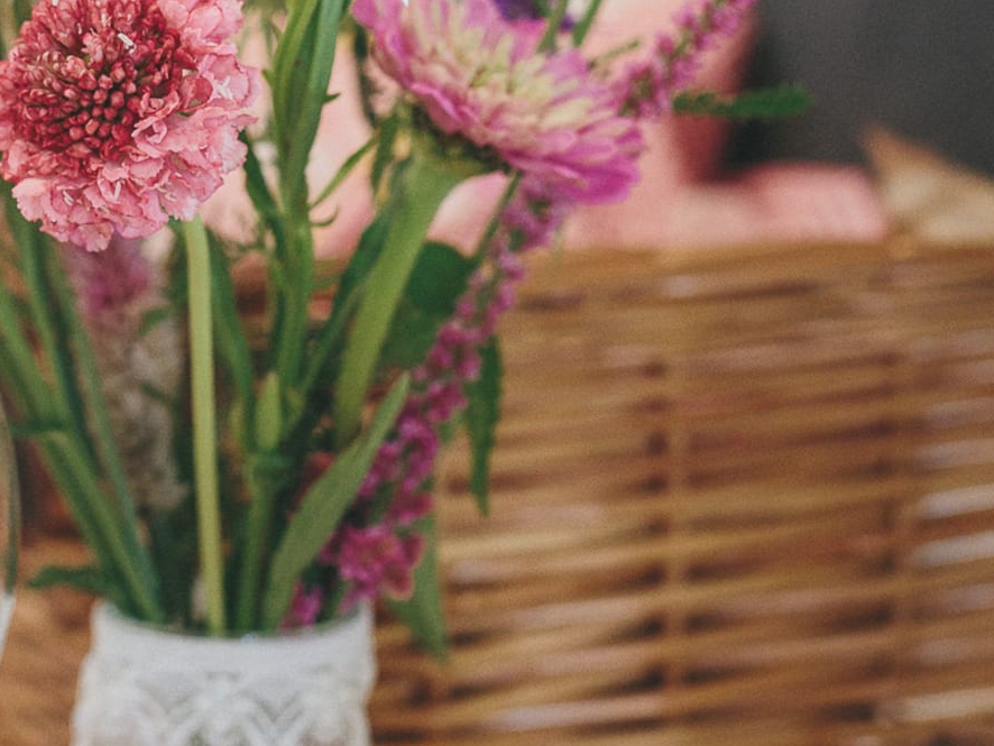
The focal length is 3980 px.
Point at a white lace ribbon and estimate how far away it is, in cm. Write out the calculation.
Pixel: (224, 718)
Edges: (75, 720), (367, 718)
Size in the image = √((367 - 75)² + (720 - 718)²) = 292 px
Real size ≈ 5.4 cm
Depth = focal length · real size / size in the image = 3980 · 5.4 / 292 = 73.6 cm
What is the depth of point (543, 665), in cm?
82.0
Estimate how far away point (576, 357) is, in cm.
81.5
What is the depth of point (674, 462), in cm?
82.5
